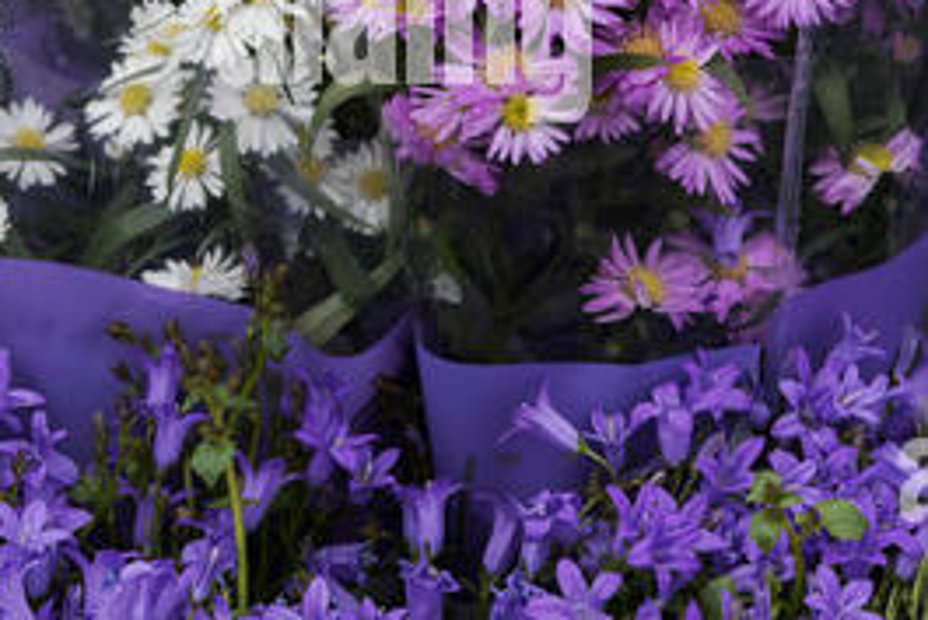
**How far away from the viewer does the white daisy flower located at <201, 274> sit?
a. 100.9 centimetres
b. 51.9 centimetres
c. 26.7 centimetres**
a

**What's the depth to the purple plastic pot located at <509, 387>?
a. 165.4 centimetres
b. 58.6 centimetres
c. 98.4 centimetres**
c

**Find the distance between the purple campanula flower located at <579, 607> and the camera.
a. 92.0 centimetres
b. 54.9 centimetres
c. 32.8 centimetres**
a

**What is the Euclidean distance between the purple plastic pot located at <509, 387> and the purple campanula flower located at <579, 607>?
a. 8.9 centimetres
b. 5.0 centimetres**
a

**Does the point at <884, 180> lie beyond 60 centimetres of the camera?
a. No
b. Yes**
b

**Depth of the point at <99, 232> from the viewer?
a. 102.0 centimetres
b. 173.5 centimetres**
a

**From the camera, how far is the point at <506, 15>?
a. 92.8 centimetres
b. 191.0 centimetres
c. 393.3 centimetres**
a

